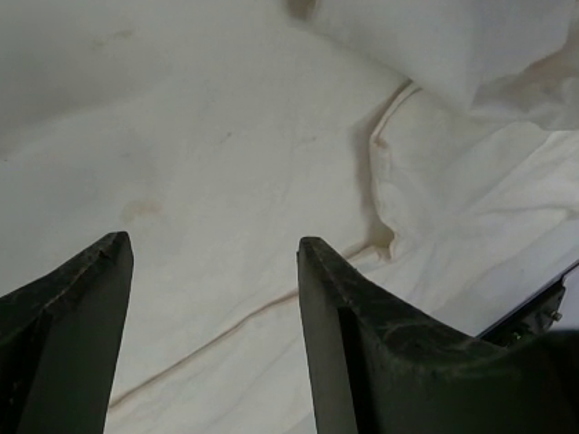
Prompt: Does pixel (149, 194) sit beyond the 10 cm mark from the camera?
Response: Yes

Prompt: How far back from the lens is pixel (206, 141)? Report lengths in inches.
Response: It's about 8.6 in away.

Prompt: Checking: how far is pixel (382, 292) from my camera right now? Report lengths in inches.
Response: Roughly 4.1 in from the viewpoint.

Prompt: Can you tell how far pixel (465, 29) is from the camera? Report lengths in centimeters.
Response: It's roughly 24.2 cm from the lens.

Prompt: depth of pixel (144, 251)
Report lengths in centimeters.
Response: Close to 22.5 cm.

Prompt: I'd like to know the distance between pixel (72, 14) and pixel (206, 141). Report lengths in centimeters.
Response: Roughly 7.5 cm.

